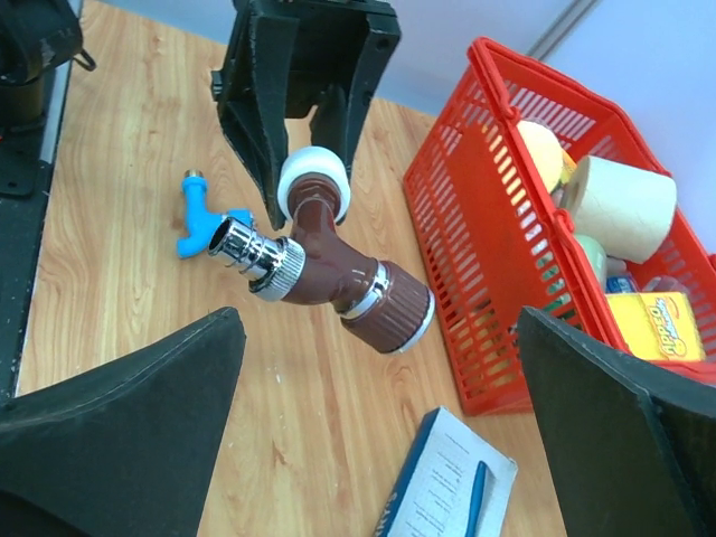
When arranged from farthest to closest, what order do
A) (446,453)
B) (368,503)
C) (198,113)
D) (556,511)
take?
(198,113)
(556,511)
(446,453)
(368,503)

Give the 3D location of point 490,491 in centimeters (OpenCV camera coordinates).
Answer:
(13.9, 23.2, 49.1)

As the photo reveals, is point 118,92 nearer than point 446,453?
No

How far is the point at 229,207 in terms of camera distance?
22.26 inches

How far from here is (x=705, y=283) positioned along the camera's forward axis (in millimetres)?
579

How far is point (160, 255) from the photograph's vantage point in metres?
0.493

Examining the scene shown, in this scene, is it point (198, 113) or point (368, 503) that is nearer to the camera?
point (368, 503)

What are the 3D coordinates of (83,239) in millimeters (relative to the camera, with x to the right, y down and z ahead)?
(-257, -27, 464)

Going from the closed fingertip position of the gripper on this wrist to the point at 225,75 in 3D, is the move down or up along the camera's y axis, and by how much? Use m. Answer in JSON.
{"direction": "up", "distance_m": 0.129}

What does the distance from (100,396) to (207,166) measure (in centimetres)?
53.6

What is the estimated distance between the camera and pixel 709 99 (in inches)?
24.89

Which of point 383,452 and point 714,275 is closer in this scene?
point 383,452

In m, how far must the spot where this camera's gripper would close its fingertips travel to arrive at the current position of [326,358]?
0.382

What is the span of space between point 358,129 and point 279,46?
68mm

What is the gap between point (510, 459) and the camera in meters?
0.523

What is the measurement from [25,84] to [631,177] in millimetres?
628

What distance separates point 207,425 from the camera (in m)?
0.121

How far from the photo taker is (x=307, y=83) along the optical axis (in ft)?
0.938

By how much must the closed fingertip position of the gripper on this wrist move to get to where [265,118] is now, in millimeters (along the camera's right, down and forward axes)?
(-52, -98, 109)

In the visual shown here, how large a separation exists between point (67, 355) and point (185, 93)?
372 millimetres

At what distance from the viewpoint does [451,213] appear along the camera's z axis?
0.614 meters

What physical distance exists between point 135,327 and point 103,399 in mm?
396

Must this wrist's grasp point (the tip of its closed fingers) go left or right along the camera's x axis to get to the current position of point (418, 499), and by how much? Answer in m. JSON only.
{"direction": "right", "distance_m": 0.055}

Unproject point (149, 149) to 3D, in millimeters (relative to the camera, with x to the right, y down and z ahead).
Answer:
(-235, -135, 555)

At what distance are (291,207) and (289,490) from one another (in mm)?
293

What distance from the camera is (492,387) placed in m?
0.522

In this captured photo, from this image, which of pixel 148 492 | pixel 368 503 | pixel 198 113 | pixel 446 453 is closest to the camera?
pixel 148 492
